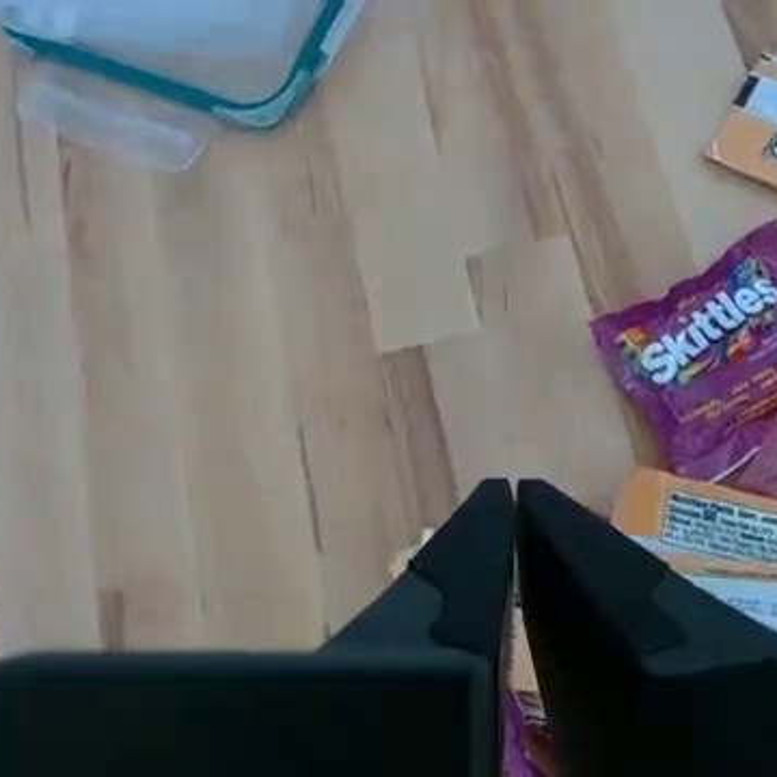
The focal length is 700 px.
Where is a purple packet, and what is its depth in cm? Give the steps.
Location: (706, 348)
Edge pixels: (685, 281), (767, 423)
Size in pixels = √((767 - 685)² + (423 - 281)²) = 164 px
Actual size ≈ 5.9 cm
Distance from the camera = focal length × actual size / size in pixels = 700 × 5.9 / 164 = 25.2 cm
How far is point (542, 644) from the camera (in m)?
0.088
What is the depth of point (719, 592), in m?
0.238
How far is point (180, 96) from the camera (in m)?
0.321
